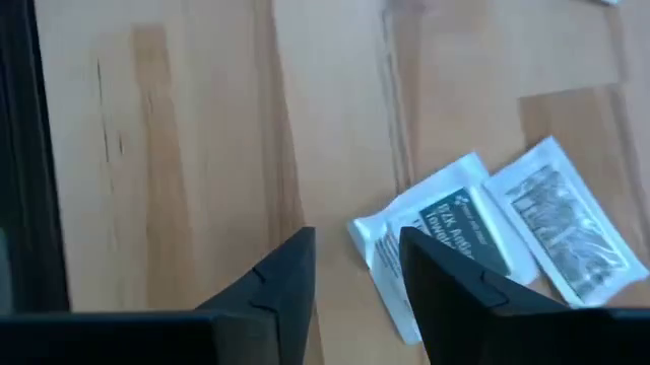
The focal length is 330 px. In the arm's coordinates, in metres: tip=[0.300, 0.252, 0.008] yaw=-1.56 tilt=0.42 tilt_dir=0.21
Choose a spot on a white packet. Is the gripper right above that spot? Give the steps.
White packet: pixel (540, 193)
Spot straight below the gripper: (363, 232)
Gap right in the image ≈ 0.072 m
Gap up in the image ≈ 0.016 m
Image right, in the arm's axes = (cos(yaw), sin(yaw)) = (cos(-1.56), sin(-1.56)) = (0.011, -1.000)
Image up, in the arm's axes = (-sin(yaw), cos(yaw)) = (1.000, 0.011)
Move = gap right × image right + gap up × image up = 0.072 × (0.011, -1.000) + 0.016 × (1.000, 0.011) = (0.017, -0.072) m
New position = tip + move = (0.300, 0.252) + (0.017, -0.072) = (0.317, 0.180) m
Length of the move = √(0.017² + (-0.072)²) = 0.074 m
Lined up (within 0.02 m)? 0.074 ≥ 0.02, so no
